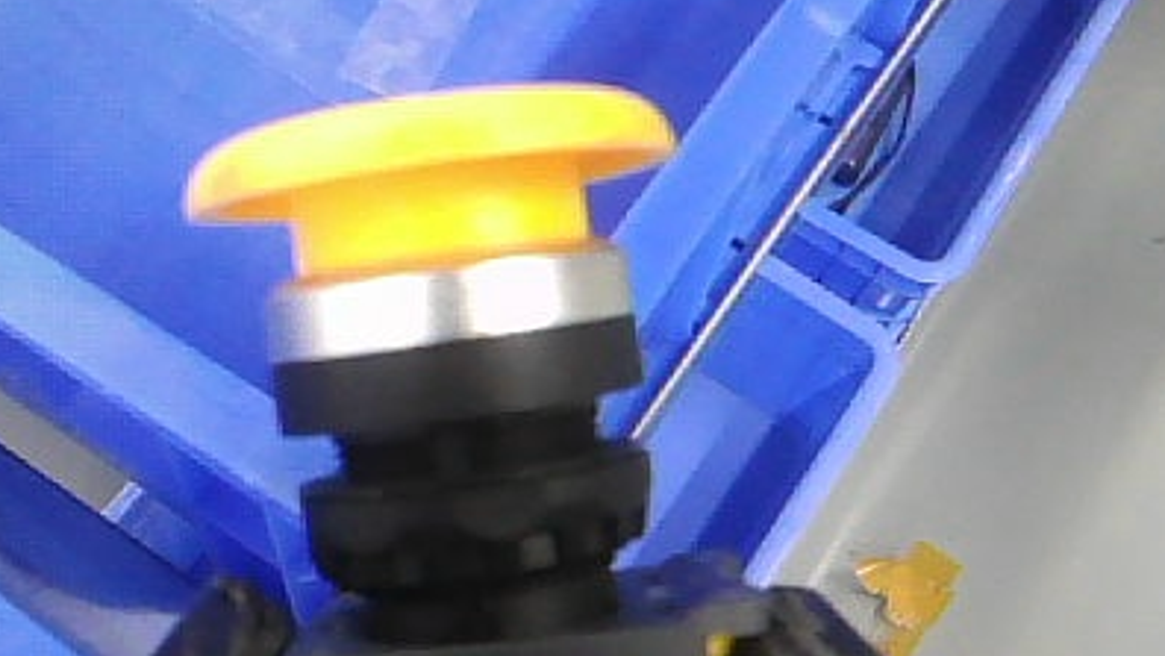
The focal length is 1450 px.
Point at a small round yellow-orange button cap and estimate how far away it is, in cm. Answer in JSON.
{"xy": [451, 175], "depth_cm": 10.7}
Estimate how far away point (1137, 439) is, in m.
1.208
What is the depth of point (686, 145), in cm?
29.0
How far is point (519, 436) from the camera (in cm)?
10.9
